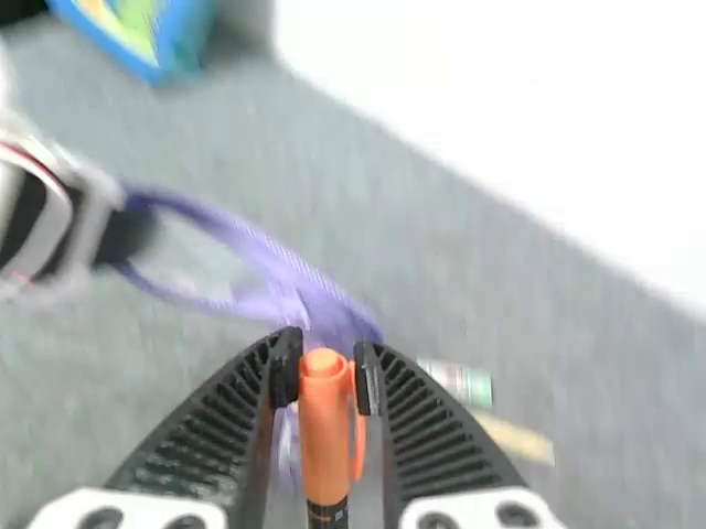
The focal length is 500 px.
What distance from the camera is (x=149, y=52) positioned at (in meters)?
0.577

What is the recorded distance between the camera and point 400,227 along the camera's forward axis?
497 mm

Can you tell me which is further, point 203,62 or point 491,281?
point 203,62

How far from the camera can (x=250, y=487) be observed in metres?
0.085

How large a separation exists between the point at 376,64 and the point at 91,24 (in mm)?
365

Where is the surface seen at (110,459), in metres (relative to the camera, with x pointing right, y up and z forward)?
(-0.166, -0.127, 0.327)

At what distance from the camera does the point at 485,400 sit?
1.280 ft

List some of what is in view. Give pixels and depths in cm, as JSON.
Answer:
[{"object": "orange marker", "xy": [328, 431], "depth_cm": 12.8}]

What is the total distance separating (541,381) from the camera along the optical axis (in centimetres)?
40.8

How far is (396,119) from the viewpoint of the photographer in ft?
1.894

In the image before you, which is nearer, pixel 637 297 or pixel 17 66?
pixel 637 297

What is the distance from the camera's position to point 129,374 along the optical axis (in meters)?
0.365

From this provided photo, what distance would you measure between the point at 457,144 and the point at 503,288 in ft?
0.579

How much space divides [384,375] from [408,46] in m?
0.481

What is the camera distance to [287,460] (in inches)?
13.28

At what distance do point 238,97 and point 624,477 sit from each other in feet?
1.777

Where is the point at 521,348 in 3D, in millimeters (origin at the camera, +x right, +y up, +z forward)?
(134, -71, 425)
